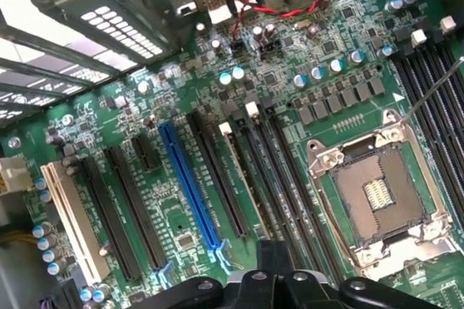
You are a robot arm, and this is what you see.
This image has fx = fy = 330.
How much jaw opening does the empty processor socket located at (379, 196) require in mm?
approximately 49mm

